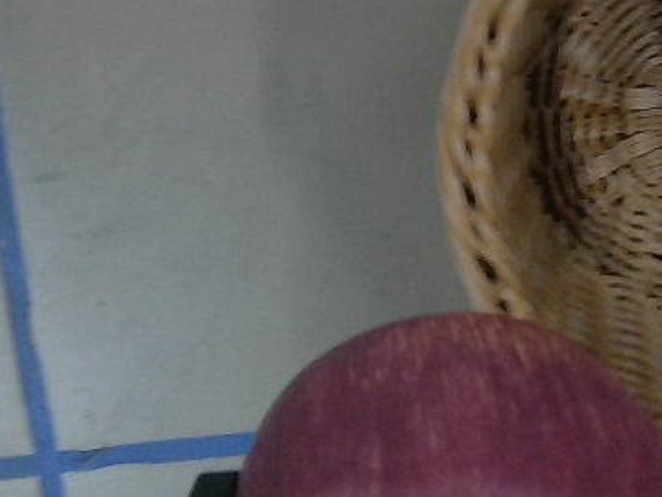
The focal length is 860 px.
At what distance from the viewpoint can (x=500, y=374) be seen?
0.427 feet

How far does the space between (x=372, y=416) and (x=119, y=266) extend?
241 mm

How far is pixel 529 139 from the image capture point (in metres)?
0.323

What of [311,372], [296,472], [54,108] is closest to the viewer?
[296,472]

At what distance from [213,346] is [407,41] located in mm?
145

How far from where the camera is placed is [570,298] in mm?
312

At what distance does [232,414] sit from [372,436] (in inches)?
9.70

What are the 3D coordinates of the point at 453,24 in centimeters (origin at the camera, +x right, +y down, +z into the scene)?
(4.7, -8.5, 31.9)

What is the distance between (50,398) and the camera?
365 mm

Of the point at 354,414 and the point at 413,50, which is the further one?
the point at 413,50

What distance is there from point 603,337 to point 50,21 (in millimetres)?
237

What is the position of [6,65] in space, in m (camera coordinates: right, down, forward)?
(-0.123, -0.070, 0.333)

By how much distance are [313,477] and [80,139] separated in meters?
0.245

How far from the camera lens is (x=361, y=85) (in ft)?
1.072

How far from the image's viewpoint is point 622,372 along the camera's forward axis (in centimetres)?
29.9

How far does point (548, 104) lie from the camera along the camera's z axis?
0.321 meters

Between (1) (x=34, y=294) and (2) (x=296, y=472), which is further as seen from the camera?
(1) (x=34, y=294)

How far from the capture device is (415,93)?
32.6cm

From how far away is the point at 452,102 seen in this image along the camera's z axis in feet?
0.851

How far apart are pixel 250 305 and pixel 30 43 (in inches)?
5.17

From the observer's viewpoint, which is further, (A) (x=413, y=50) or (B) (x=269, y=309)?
(B) (x=269, y=309)

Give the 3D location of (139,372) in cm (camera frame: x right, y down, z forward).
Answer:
(-7.7, 5.0, 36.0)

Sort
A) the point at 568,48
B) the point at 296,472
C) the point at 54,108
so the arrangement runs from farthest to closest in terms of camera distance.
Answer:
the point at 54,108 → the point at 568,48 → the point at 296,472
